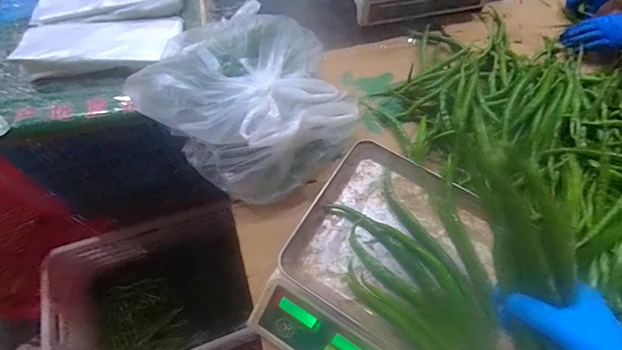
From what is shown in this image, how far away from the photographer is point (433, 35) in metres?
0.809

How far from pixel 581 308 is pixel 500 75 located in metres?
0.487

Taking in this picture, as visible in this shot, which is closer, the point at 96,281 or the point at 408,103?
the point at 408,103

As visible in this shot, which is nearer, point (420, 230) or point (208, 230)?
point (420, 230)

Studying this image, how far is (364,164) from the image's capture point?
542 mm

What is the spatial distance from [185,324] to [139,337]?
0.515 ft

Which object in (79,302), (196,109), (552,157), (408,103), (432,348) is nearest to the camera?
(432,348)

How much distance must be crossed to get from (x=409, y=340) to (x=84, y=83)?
0.747 metres

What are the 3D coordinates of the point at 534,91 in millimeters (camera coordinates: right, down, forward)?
(401, -150, 642)

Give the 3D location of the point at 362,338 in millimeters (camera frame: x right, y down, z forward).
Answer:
(67, 209, 467)

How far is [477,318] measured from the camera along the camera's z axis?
1.473ft

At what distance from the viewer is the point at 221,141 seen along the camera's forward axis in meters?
0.561

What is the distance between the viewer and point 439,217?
510mm

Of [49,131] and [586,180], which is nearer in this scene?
[586,180]

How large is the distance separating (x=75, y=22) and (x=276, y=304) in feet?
2.553

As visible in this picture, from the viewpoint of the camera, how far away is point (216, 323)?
1.371 meters

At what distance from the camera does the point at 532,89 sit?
0.640 metres

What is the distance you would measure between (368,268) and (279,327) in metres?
0.157

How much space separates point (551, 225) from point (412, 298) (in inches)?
7.74

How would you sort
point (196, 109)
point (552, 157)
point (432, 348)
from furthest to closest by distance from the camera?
point (552, 157) > point (196, 109) > point (432, 348)

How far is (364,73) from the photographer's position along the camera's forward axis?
769mm

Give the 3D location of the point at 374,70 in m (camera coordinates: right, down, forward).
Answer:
(0.138, -0.226, 0.778)

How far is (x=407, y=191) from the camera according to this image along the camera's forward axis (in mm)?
529
